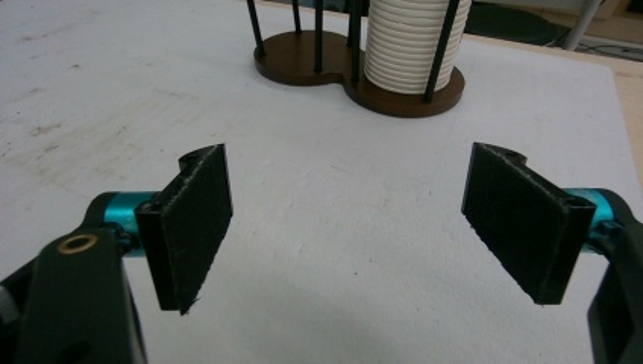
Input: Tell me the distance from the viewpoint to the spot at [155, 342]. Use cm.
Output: It's 14.5 cm away.
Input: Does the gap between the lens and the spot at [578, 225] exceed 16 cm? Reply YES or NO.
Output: NO.
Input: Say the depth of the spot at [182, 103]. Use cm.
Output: It's about 28.4 cm away.
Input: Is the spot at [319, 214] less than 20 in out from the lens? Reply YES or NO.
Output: YES.
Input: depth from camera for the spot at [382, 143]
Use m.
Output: 0.242 m from the camera.
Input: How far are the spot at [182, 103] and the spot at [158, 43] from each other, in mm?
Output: Looks like 148 mm.
